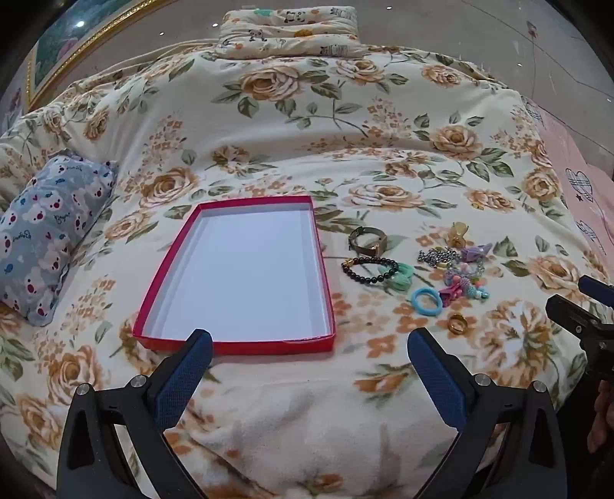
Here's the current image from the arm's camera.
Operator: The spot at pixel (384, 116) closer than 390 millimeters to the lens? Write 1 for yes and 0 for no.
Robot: 0
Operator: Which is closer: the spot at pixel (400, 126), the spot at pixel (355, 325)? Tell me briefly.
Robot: Should be the spot at pixel (355, 325).
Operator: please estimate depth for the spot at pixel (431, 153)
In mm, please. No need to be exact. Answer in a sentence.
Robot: I'd estimate 587 millimeters.
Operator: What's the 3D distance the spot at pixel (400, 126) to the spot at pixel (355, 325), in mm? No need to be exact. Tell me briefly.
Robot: ~615 millimeters
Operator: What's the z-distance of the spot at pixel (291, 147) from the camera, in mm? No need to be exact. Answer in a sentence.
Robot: I'd say 583 millimeters.
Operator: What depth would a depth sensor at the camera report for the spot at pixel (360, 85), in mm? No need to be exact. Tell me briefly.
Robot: Roughly 526 millimeters from the viewpoint.
